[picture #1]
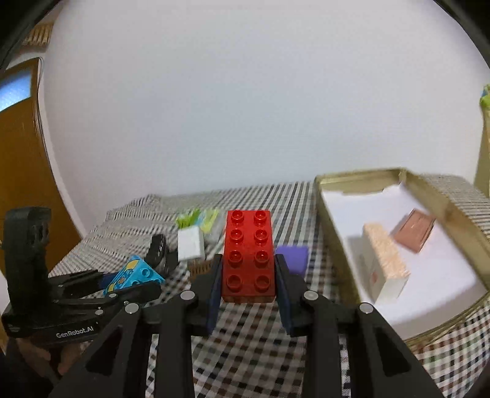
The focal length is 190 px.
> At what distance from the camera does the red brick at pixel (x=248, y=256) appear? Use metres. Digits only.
0.114
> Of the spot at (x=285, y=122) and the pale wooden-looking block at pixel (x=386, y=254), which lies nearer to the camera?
pale wooden-looking block at pixel (x=386, y=254)
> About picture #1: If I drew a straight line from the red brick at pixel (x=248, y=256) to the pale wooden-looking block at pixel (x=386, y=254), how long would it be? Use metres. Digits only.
0.128
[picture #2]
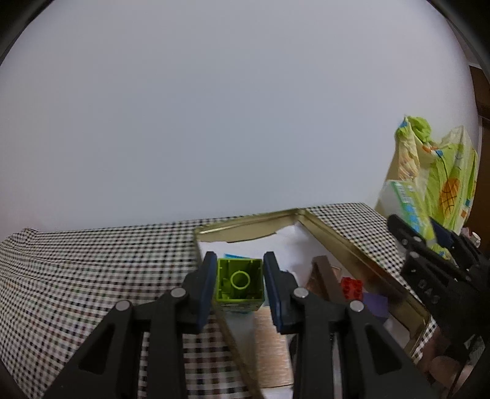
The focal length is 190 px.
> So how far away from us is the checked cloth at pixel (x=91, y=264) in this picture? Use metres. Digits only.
0.225
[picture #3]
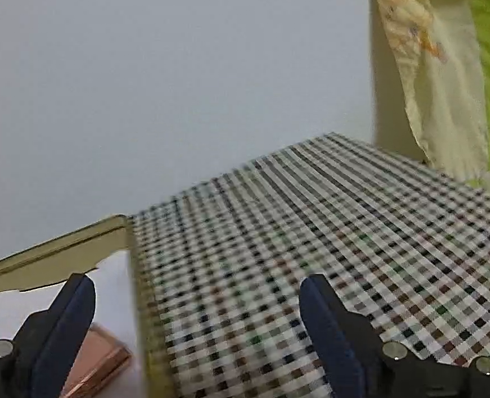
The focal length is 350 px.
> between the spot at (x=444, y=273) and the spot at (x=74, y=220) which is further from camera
spot at (x=74, y=220)
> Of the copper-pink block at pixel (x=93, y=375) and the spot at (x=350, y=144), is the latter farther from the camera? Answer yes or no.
yes
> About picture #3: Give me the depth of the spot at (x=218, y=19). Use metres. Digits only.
0.368
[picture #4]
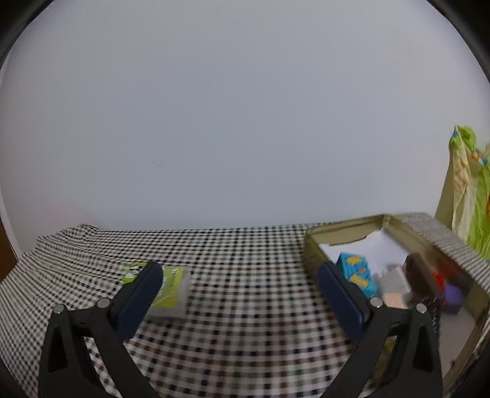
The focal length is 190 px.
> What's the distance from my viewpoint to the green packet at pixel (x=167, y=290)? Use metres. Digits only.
0.186
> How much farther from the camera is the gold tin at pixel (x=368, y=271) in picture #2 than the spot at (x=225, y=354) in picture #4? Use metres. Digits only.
0.060
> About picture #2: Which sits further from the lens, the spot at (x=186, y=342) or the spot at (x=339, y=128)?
spot at (x=339, y=128)
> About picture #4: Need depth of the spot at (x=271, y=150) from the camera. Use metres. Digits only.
0.328
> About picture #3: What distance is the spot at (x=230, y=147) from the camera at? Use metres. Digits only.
0.432
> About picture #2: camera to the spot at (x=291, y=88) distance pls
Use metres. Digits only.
0.298
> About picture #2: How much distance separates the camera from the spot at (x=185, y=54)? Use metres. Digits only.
0.227
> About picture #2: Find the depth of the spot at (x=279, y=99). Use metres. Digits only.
0.305
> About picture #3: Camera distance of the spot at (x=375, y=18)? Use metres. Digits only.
0.442
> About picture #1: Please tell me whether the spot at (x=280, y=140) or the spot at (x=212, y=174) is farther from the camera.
spot at (x=212, y=174)
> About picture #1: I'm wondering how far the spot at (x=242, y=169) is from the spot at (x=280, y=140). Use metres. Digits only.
0.119
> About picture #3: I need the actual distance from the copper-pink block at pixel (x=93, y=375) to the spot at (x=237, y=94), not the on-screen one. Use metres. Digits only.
0.342
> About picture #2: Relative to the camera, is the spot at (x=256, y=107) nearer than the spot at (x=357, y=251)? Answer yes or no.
no
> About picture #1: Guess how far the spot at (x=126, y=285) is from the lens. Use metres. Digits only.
0.135
